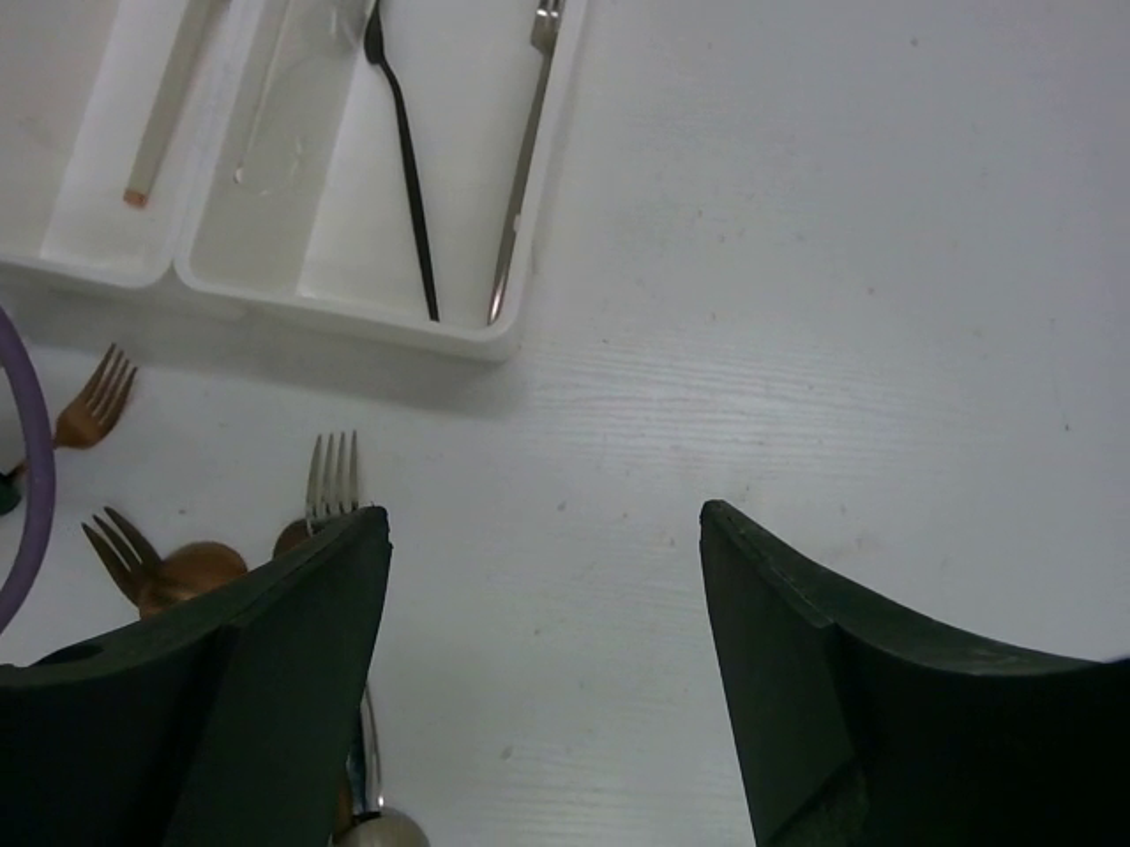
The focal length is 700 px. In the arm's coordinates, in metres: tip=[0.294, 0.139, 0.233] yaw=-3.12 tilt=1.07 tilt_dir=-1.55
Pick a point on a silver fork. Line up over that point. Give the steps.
Silver fork: at (336, 477)
Spot straight below the gripper: (564, 548)
Offset right in the image ≈ -0.116 m
Offset up in the image ≈ 0.038 m
Image right, in the arm's axes = (cos(yaw), sin(yaw)) = (cos(-3.12), sin(-3.12)) = (-1.000, -0.022)
Image up, in the arm's axes = (-sin(yaw), cos(yaw)) = (0.022, -1.000)
Move = offset right * image right + offset up * image up = -0.116 * (-1.000, -0.022) + 0.038 * (0.022, -1.000) = (0.117, -0.035) m
Target = tip + move = (0.294, 0.139) + (0.117, -0.035) = (0.411, 0.104) m
Length of the move = sqrt(0.117^2 + (-0.035)^2) = 0.122 m
Lined up before the move (within 0.02 m)? 0.122 >= 0.02, so no
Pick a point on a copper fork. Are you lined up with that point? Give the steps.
Copper fork: at (96, 410)
Spot straight below the gripper: (564, 548)
Offset right in the image ≈ -0.244 m
Offset up in the image ≈ 0.073 m
Image right, in the arm's axes = (cos(yaw), sin(yaw)) = (cos(-3.12), sin(-3.12)) = (-1.000, -0.022)
Image up, in the arm's axes = (-sin(yaw), cos(yaw)) = (0.022, -1.000)
Move = offset right * image right + offset up * image up = -0.244 * (-1.000, -0.022) + 0.073 * (0.022, -1.000) = (0.246, -0.068) m
Target = tip + move = (0.294, 0.139) + (0.246, -0.068) = (0.540, 0.071) m
Length of the move = sqrt(0.246^2 + (-0.068)^2) = 0.255 m
Lined up (within 0.02 m)? 0.255 >= 0.02, so no
